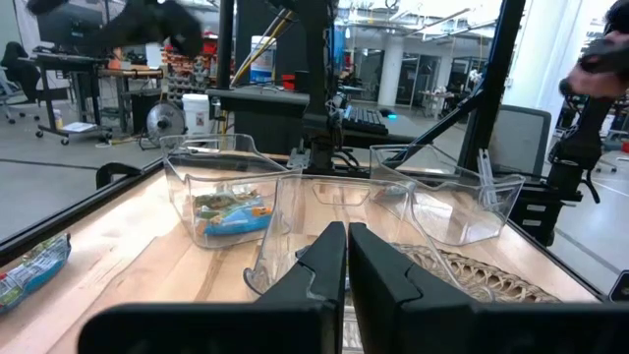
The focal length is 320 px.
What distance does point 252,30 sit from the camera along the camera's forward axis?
4.468 feet

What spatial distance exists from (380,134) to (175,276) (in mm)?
741

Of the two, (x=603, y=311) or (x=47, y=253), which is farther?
(x=47, y=253)

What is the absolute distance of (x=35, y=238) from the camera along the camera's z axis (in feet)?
1.416

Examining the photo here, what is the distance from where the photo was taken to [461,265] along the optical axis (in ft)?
1.584

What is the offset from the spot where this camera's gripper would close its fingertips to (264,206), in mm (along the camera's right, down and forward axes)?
(-95, 24, 409)

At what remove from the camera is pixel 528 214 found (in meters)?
1.232

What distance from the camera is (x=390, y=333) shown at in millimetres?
62

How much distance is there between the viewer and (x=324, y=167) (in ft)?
2.635

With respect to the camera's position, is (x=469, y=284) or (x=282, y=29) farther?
(x=282, y=29)

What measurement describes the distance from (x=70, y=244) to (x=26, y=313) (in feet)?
0.336

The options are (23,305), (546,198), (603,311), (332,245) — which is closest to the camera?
(603,311)

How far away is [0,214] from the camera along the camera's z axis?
1.797 meters

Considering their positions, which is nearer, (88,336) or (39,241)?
(88,336)

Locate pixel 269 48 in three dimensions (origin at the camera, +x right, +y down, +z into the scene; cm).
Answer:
(-20.5, -56.4, 136.7)

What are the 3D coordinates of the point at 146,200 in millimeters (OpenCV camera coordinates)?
(-306, 37, 569)

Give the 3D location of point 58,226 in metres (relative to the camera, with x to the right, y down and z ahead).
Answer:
(-0.382, 0.069, 0.464)

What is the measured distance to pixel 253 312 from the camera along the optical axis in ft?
0.115

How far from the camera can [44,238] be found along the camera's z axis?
44.3 centimetres

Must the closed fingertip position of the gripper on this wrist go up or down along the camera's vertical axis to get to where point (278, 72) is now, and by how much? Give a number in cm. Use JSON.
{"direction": "up", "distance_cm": 49.4}

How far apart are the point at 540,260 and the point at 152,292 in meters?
0.590

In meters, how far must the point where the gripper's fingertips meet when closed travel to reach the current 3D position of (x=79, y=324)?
0.336

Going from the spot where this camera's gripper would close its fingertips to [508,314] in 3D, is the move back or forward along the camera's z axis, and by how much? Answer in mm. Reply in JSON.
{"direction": "back", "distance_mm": 75}

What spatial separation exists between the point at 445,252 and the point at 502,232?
180mm

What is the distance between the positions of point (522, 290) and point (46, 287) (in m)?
0.590

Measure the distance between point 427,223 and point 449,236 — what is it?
0.045 m

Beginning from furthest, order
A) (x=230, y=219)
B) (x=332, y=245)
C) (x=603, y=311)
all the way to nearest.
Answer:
(x=230, y=219) > (x=332, y=245) > (x=603, y=311)
